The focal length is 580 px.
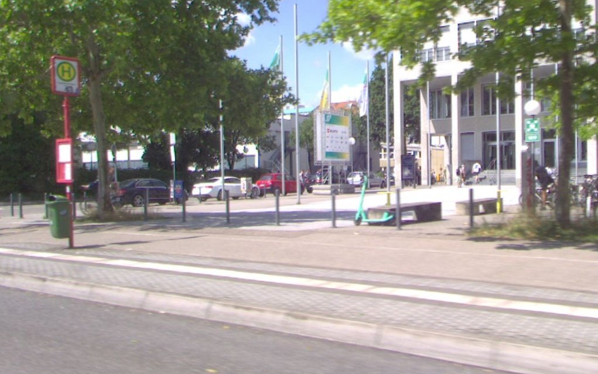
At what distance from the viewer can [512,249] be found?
8431 millimetres

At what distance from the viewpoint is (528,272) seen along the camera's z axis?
6.60m

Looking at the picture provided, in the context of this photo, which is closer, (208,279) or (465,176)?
(208,279)

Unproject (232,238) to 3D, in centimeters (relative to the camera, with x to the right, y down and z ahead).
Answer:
(-122, 93, 1110)

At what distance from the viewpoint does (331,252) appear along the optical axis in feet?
29.1

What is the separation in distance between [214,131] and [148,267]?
5252 centimetres

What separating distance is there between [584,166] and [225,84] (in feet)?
127

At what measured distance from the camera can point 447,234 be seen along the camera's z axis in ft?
35.9

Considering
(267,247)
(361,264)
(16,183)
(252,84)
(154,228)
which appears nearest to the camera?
(361,264)

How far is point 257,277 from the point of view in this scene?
23.5 feet

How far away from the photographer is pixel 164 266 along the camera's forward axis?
8.21 metres

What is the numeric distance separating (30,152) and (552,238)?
125 ft

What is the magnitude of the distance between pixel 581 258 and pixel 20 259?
842 cm

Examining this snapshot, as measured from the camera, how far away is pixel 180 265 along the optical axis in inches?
324

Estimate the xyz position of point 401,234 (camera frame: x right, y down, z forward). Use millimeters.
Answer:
(1959, 878, 10793)

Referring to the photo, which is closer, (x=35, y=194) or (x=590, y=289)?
(x=590, y=289)

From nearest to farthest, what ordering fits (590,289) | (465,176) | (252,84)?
(590,289) < (252,84) < (465,176)

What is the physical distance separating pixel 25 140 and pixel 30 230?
1112 inches

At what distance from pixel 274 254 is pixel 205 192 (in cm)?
2576

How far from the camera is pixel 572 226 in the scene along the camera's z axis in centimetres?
977

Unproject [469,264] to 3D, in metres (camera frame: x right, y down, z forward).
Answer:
(2.25, 0.98, 7.39)

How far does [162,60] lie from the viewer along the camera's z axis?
50.6 feet
